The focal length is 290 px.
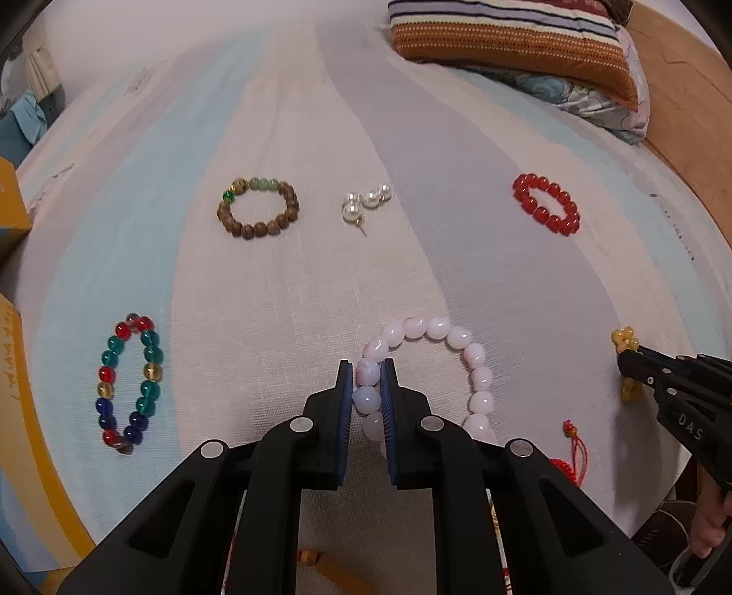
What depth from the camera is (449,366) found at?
0.135m

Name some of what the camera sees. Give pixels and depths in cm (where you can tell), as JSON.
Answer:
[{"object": "multicolour glass bracelet", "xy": [130, 383]}, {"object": "striped bed sheet", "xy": [283, 294], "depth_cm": 14.6}, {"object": "pale pink bead bracelet", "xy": [438, 328]}]

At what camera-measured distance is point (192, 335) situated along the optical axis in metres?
0.129

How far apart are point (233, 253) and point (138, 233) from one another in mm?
95

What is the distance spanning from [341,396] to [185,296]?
0.110 metres

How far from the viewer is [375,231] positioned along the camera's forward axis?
0.175m

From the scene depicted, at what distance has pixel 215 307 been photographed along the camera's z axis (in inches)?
5.46

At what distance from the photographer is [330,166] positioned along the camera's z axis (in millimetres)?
211

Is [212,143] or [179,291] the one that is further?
[212,143]

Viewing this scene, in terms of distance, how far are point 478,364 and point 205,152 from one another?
29.4cm

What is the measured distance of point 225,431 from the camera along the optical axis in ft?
0.357

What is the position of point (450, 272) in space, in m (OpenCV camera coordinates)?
(0.049, -0.015, 0.164)

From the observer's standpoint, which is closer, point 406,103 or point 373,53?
point 406,103

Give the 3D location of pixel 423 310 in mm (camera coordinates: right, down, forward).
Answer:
(30, 7, 149)

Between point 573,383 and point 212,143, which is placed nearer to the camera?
point 573,383

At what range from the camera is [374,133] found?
0.253 meters

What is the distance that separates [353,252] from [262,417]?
0.333 feet

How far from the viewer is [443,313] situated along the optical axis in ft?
0.490
